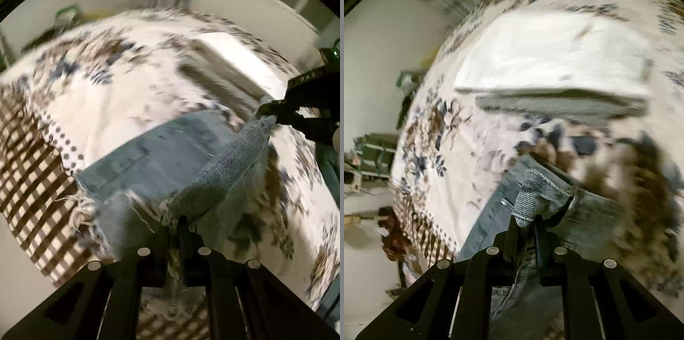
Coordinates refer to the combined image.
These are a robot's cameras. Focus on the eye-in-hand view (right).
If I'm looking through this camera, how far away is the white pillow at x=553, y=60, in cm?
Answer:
approximately 17.1 cm
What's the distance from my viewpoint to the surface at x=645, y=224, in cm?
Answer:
approximately 17.0 cm
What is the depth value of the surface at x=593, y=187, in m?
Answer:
approximately 0.222 m
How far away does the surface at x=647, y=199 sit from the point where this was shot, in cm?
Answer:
approximately 17.5 cm
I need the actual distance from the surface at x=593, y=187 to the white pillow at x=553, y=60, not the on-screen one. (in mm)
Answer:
approximately 192 mm
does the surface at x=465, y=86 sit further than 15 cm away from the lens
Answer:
yes
